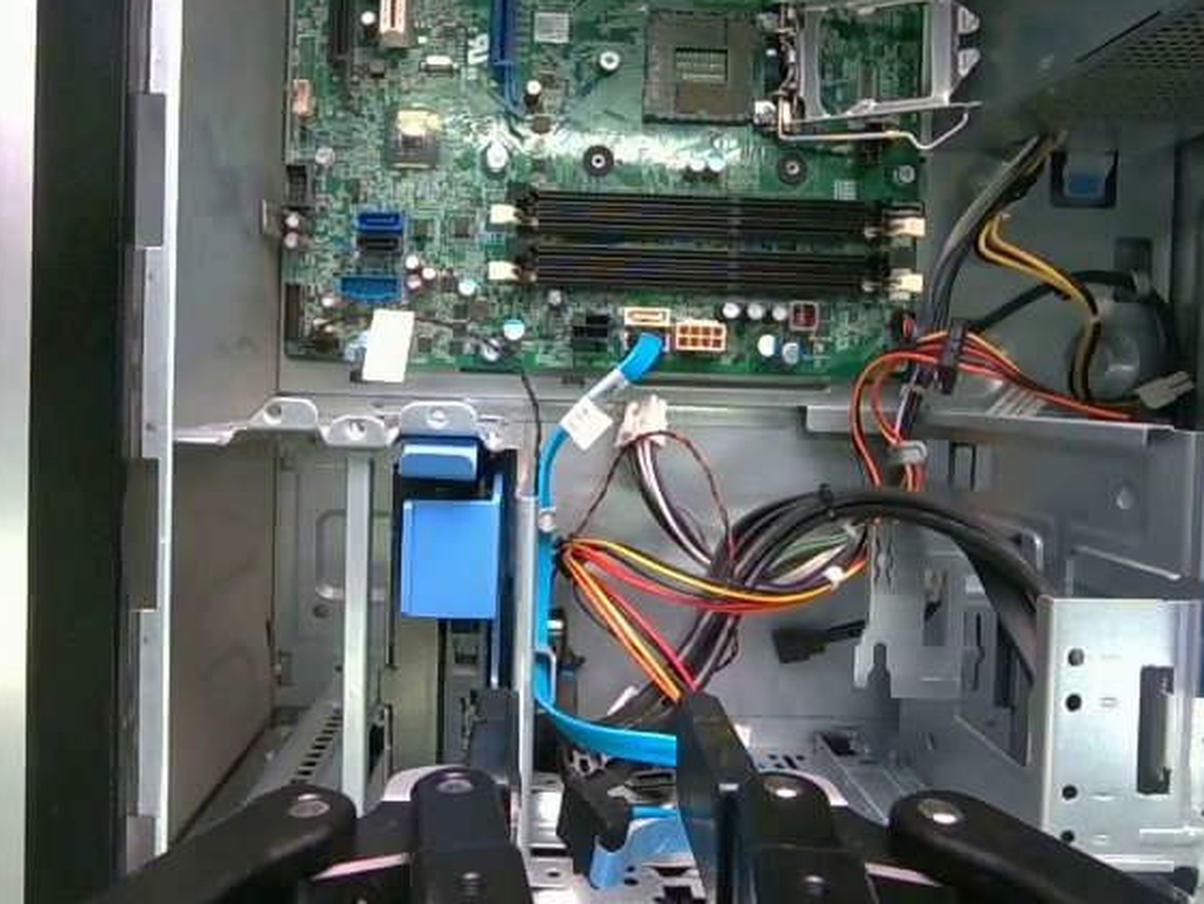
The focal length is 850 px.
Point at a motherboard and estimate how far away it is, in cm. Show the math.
Location: (541, 157)
Edge pixels: (288, 125), (881, 125)
Size in pixels = 881 - 288 = 593 px
Physical size ≈ 22.5 cm
Distance = focal length * physical size / size in pixels = 850 * 22.5 / 593 = 32.3 cm
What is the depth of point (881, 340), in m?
0.326
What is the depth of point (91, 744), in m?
0.171
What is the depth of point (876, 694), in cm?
34.3
